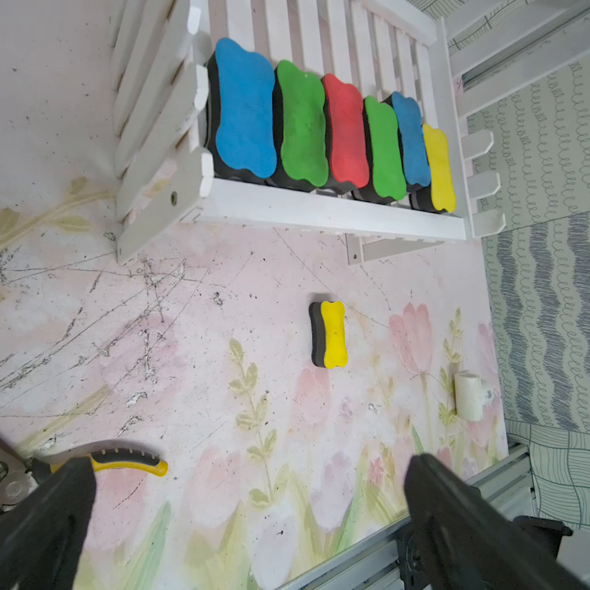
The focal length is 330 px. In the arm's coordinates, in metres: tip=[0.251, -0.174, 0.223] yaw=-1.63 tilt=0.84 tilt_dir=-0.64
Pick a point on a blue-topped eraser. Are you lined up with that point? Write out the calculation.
Blue-topped eraser: at (405, 105)
Going straight down, the gripper lands at: (116, 402)
Offset right in the image ≈ 0.175 m
Offset up in the image ≈ 0.218 m
Image right, in the arm's axes = (cos(yaw), sin(yaw)) = (cos(-1.63), sin(-1.63)) = (-0.059, -0.998)
Image up, in the arm's axes = (-sin(yaw), cos(yaw)) = (0.998, -0.059)
Move = offset right · image right + offset up · image up = 0.175 · (-0.059, -0.998) + 0.218 · (0.998, -0.059) = (0.207, -0.188) m
Target = tip + move = (0.251, -0.174) + (0.207, -0.188) = (0.458, -0.362) m
Length of the move = √(0.207² + (-0.188)²) = 0.280 m
Lined up (within 0.02 m)? 0.280 ≥ 0.02, so no
